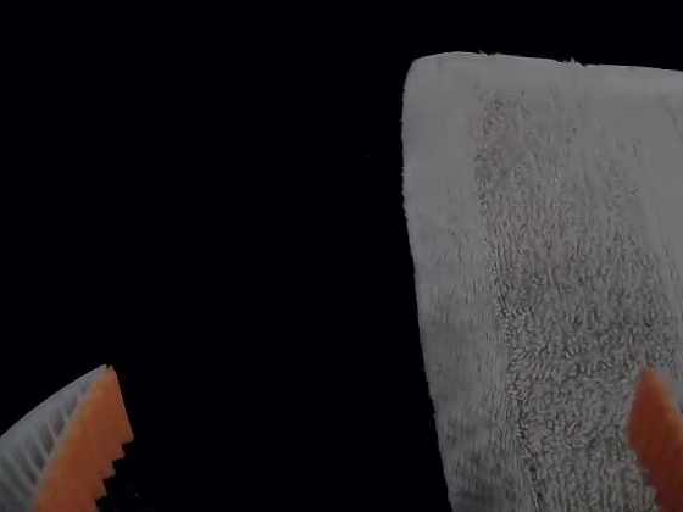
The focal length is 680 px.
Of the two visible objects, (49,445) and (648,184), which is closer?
(49,445)

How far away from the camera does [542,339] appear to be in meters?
0.150

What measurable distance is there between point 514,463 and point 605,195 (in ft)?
0.244

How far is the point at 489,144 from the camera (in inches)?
6.82

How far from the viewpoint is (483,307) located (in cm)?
15.5

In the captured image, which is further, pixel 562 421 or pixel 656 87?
pixel 656 87

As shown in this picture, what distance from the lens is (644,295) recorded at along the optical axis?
15.5cm

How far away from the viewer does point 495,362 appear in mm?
149

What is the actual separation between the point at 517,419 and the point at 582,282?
0.038m

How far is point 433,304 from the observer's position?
156 millimetres

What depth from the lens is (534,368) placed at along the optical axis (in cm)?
14.8

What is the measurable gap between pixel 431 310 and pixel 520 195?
0.039 m

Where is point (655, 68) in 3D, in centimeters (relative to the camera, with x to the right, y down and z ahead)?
(9.9, -6.1, 18.6)

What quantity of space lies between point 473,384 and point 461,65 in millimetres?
92

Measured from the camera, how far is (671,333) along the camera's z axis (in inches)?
5.92

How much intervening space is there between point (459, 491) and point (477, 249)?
5.9cm

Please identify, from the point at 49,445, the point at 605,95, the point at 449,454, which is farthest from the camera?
the point at 605,95

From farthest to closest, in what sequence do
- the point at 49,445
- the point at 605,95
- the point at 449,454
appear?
the point at 605,95 → the point at 449,454 → the point at 49,445

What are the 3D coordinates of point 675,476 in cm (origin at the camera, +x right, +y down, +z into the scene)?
(5.6, 3.7, 9.7)

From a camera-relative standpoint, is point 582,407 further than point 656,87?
No

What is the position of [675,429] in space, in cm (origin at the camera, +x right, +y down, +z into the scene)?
(5.7, 3.0, 9.9)

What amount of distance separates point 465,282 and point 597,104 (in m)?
0.071

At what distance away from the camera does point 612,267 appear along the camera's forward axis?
0.518 ft
